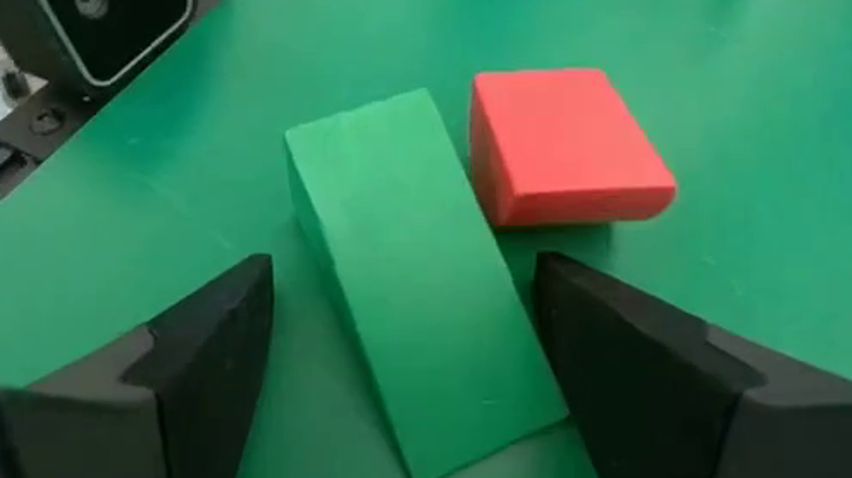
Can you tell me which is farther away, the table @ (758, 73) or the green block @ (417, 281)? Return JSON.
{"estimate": "table"}
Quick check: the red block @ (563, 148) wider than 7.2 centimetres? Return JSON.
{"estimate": false}
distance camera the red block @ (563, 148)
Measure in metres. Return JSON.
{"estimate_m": 0.103}
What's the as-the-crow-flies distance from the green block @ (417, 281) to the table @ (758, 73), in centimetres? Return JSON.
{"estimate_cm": 12.1}
